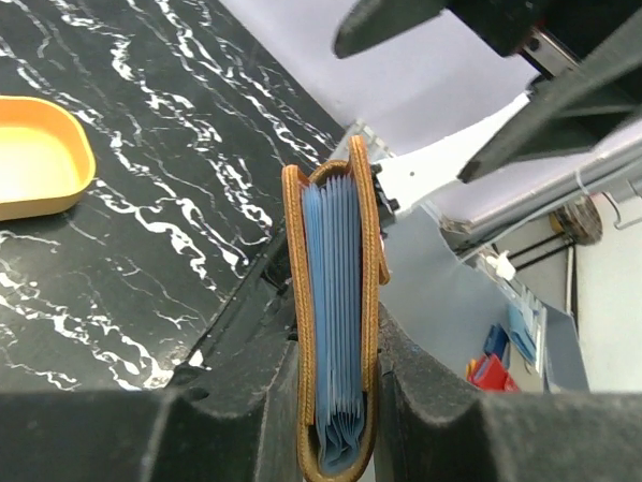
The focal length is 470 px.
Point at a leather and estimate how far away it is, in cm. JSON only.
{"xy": [378, 272], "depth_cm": 10.1}
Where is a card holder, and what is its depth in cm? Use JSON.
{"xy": [339, 272], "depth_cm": 10.1}
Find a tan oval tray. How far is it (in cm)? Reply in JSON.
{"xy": [11, 143], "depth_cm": 42.3}
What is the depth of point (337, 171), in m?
0.109
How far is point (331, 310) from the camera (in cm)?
10.1
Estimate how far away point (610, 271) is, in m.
3.039
